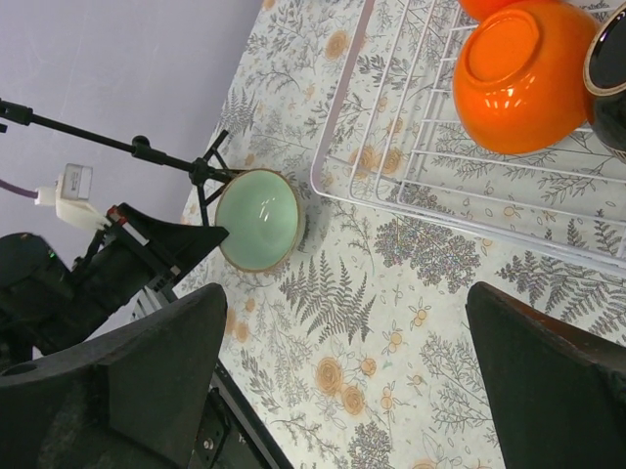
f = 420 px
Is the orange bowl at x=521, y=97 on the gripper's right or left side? Right
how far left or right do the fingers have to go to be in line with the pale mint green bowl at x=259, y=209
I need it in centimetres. 10.8 centimetres to the left
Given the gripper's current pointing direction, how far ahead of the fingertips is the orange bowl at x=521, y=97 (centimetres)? Approximately 17.6 centimetres
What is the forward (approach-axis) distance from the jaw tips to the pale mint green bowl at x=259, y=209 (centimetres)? Approximately 27.7 centimetres
